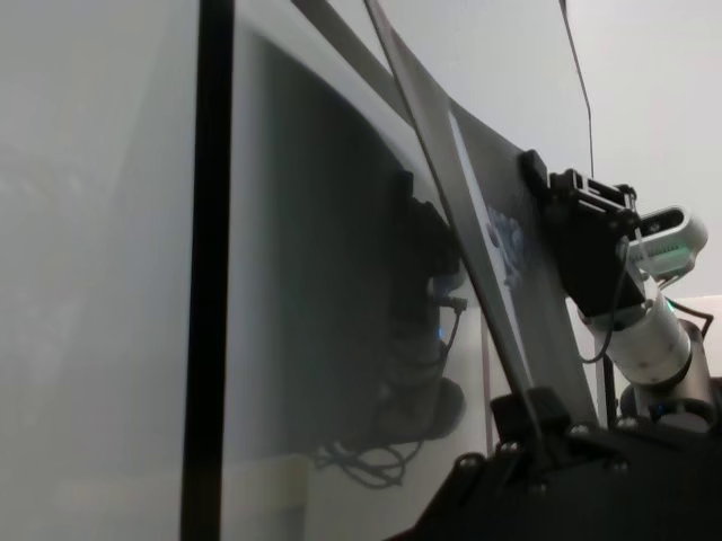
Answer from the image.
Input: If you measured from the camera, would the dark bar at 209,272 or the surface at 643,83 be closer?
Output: The dark bar at 209,272.
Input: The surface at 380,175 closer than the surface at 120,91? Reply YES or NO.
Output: NO.
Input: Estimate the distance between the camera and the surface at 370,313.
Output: 28 centimetres.
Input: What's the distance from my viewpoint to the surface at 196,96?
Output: 19 centimetres.
